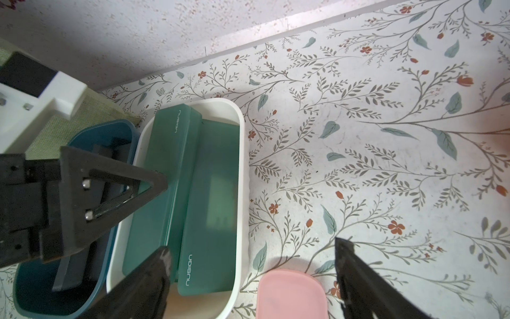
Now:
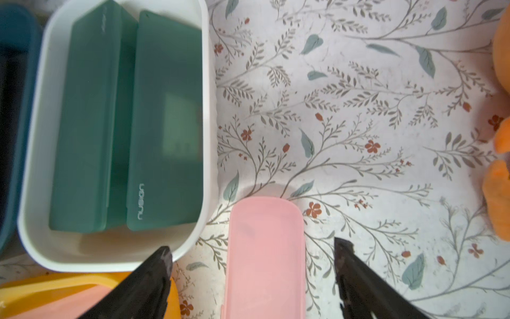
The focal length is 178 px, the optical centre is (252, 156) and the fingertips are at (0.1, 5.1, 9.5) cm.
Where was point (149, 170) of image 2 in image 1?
[197, 241]
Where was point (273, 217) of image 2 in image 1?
[298, 293]
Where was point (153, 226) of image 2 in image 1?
[197, 292]
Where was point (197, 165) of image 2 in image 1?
[232, 236]
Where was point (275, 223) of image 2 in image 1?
[299, 299]
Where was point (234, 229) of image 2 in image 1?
[261, 299]
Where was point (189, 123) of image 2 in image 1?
[227, 200]
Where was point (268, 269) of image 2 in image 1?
out of view
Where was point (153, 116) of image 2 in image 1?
[201, 195]
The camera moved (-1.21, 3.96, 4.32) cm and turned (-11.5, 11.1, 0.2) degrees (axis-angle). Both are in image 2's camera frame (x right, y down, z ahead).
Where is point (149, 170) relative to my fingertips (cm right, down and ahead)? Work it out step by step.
In image 1: (197, 241)
Lens distortion: small, but non-square pixels can throw off triangulation
Depth ≈ 15.8 cm
Right of the camera = (x - centre x) · depth / focal length = (149 - 252) · 15.8 / 178 = -9.1 cm
Down from the camera = (y - centre y) · depth / focal length = (170 - 156) · 15.8 / 178 = 1.2 cm
Offset = (right, down, depth) - fingertips = (-9.1, 1.2, 15.8) - (0.1, 5.1, 9.5) = (-9.2, -3.9, 6.3) cm
Between the fingers? no
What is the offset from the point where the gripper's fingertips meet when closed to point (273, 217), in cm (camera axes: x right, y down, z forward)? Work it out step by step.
In image 1: (298, 293)
Lens distortion: small, but non-square pixels can throw off triangulation
Depth ≈ 18.0 cm
Right of the camera ≈ 2.1 cm
Down from the camera ≈ 5.8 cm
Offset = (right, down, depth) - fingertips = (2.1, 5.8, 18.0) - (0.1, 5.1, 9.5) = (2.0, 0.7, 8.5) cm
Between the fingers? no
